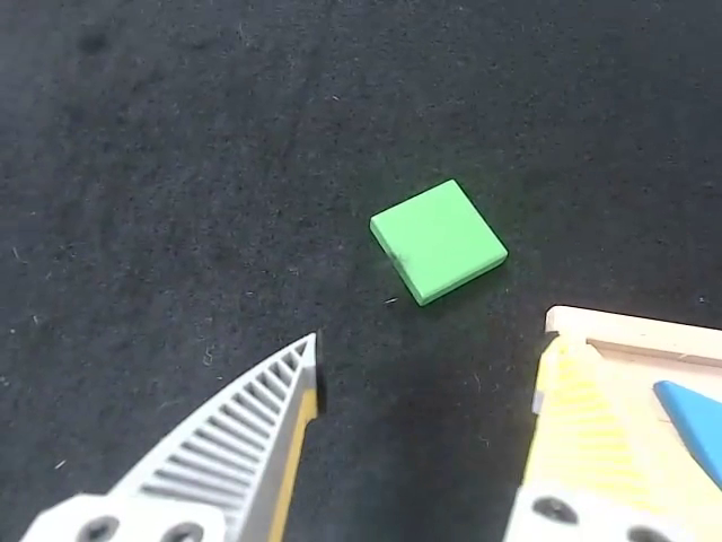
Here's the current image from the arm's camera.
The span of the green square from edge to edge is 1.4 inches.
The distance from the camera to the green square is 6.8 inches.
